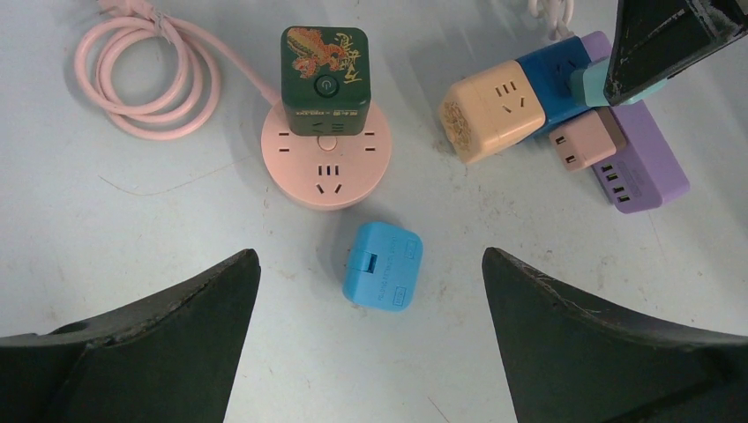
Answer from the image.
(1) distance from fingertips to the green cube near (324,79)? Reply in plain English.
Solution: The distance separating the green cube near (324,79) from the fingertips is 13.7cm.
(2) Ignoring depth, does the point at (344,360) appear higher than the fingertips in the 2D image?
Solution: No.
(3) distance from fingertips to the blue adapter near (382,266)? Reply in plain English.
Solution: The distance separating the blue adapter near (382,266) from the fingertips is 14.3cm.
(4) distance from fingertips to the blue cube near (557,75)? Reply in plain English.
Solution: The distance separating the blue cube near (557,75) from the fingertips is 24.2cm.
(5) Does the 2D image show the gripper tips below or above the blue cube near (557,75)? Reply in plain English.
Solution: In the 2D image, the gripper tips are below the blue cube near (557,75).
